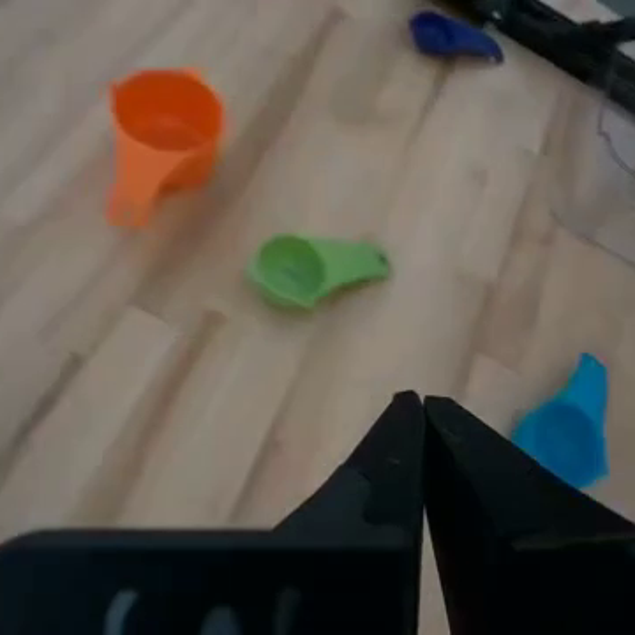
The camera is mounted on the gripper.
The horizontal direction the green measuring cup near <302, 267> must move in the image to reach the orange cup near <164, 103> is left.
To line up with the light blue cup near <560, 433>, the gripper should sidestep right.
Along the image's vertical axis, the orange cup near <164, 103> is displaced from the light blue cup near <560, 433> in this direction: up.
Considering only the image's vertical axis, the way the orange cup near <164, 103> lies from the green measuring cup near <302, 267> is up.
